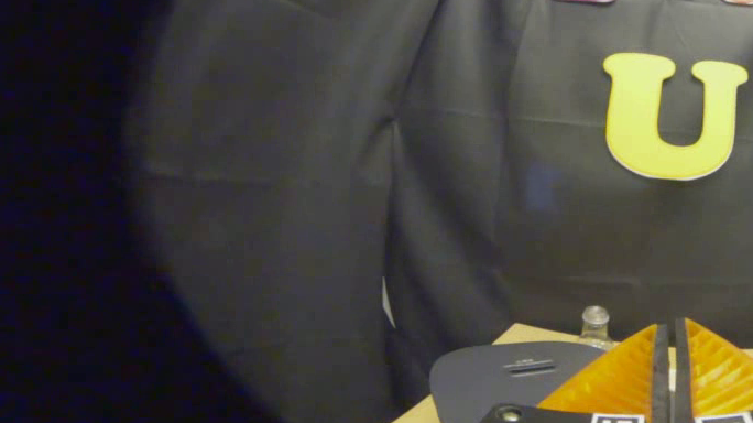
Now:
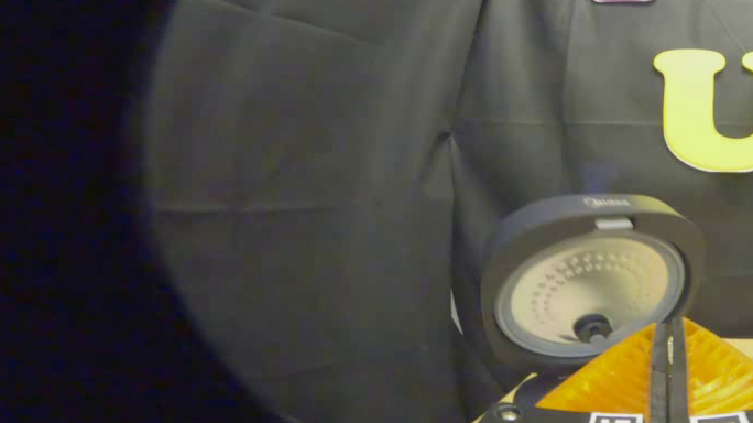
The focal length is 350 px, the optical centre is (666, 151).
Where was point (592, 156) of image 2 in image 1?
[533, 153]
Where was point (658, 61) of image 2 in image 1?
[608, 63]
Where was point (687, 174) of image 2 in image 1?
[627, 178]
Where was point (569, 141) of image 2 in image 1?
[510, 136]
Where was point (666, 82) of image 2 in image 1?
[614, 84]
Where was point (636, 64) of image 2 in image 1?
[586, 64]
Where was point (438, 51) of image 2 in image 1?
[394, 34]
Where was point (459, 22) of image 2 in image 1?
[419, 7]
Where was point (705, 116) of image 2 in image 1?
[649, 121]
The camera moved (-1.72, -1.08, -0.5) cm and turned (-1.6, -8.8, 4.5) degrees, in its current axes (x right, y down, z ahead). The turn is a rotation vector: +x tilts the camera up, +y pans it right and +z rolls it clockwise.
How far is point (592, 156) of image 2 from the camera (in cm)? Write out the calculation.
Match in image 1: (533, 153)
Lens distortion: small
Without the rotation = (533, 153) rotated by (1.6, 8.8, -4.5) degrees = (592, 151)
Shift in y = 151 − 156 = -5 px, too small to triangulate
Estimated depth ≈ 83.9 cm
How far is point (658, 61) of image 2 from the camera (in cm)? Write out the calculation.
Match in image 1: (608, 63)
Lens distortion: too large to triangulate
Estimated depth ≈ 88.0 cm
